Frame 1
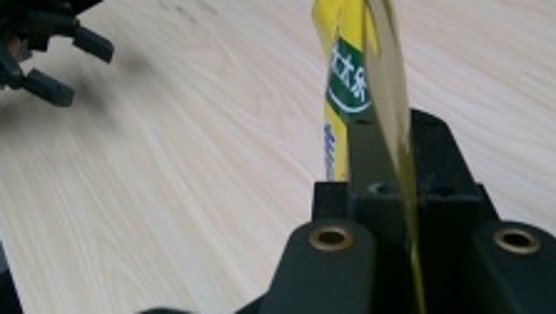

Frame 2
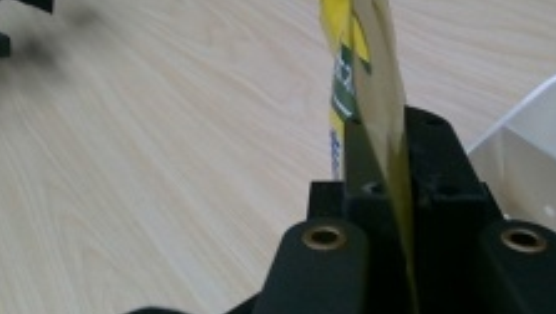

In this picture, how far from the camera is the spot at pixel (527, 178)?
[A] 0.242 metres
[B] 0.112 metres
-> [A]
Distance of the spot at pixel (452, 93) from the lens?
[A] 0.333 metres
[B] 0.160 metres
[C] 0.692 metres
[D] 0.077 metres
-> [A]
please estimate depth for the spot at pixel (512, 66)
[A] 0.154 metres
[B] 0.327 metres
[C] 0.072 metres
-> [B]
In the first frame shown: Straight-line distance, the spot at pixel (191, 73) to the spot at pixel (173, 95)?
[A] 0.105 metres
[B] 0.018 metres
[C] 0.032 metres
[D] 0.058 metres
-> [C]
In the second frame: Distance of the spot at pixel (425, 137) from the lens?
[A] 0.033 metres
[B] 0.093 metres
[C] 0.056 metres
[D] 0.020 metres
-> [B]
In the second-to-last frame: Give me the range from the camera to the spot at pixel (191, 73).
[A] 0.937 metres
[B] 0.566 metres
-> [B]
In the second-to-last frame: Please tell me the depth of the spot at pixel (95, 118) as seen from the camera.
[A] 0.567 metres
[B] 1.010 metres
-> [A]
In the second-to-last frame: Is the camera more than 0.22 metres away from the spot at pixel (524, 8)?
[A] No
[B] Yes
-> [B]
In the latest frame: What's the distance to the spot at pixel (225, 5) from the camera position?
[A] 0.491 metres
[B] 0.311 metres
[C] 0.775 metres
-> [A]
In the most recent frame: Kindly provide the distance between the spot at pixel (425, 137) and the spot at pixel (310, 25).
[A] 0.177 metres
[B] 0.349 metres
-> [B]
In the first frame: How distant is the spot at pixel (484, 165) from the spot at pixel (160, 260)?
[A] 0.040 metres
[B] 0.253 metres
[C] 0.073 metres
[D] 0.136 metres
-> [B]
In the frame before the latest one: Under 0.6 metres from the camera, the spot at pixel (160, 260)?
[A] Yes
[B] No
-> [A]
